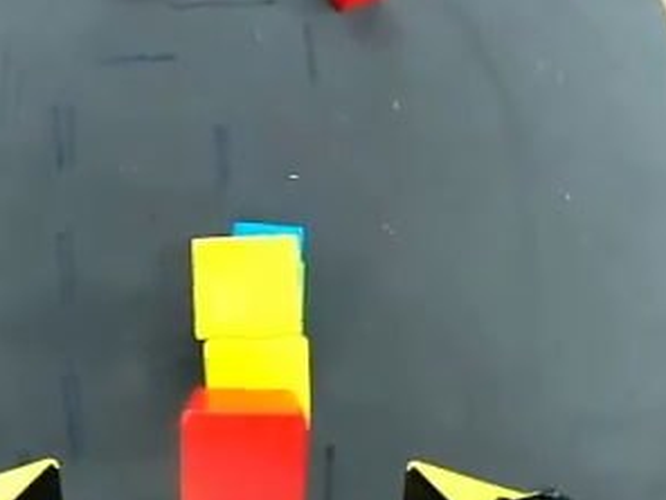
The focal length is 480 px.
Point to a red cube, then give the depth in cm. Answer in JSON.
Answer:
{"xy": [244, 456], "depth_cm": 10.3}

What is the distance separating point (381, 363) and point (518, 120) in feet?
0.533

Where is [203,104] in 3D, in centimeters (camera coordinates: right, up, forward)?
(-6.2, 7.4, 22.5)

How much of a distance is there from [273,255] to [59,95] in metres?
0.166

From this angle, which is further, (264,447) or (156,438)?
(156,438)

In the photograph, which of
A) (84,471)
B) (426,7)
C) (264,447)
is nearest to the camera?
(264,447)

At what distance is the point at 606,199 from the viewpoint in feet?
0.895

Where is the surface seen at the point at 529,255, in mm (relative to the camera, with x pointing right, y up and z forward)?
(114, -1, 256)

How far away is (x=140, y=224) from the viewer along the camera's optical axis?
215 mm

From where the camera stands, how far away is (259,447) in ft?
0.340

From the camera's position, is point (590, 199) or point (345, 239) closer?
point (345, 239)

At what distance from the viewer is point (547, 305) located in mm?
257

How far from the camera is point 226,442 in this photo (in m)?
0.102

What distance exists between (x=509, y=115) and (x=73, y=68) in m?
0.245

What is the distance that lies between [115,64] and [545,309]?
0.893 ft

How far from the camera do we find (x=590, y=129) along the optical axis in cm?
27.5

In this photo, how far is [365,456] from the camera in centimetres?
22.9

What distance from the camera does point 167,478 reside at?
0.207m
